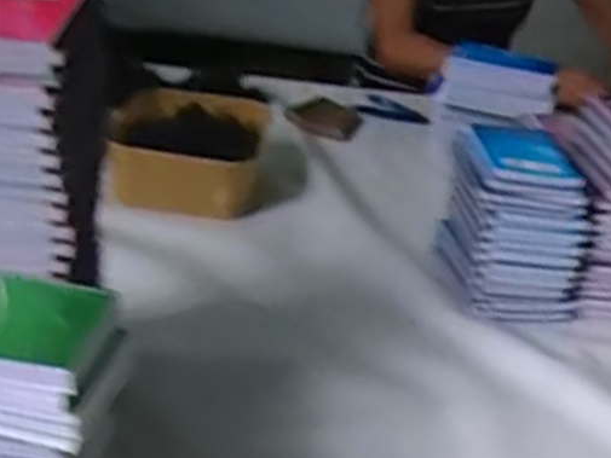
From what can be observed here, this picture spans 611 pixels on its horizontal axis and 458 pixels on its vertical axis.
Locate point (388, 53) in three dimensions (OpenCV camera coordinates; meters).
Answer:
(0.135, -0.283, 1.446)

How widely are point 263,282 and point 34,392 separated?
1.343 feet

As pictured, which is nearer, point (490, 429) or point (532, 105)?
point (490, 429)

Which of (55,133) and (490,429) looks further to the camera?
(490,429)

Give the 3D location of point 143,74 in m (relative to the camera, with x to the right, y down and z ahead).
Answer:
(-0.216, -0.207, 1.208)

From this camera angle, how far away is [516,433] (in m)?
0.675

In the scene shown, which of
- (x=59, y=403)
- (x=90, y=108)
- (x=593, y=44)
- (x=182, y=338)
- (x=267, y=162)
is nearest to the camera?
(x=59, y=403)

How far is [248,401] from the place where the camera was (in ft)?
2.083

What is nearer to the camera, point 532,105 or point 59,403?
point 59,403

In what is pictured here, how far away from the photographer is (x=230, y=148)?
104.1 centimetres

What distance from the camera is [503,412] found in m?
0.698

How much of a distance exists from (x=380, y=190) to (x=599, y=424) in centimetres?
42.1

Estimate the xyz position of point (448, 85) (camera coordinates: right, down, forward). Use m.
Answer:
(0.178, -0.180, 1.117)

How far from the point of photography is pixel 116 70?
3.649ft

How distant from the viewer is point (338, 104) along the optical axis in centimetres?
127.3

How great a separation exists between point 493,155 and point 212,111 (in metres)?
0.350

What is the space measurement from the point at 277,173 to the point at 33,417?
584 millimetres

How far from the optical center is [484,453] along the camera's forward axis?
2.137ft

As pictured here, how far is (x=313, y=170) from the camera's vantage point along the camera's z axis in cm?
103.3

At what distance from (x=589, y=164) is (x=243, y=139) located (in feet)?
1.343

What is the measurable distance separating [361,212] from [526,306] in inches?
9.42

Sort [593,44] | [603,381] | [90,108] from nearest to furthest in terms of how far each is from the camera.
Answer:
[90,108] → [603,381] → [593,44]

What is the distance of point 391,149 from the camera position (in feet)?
3.780
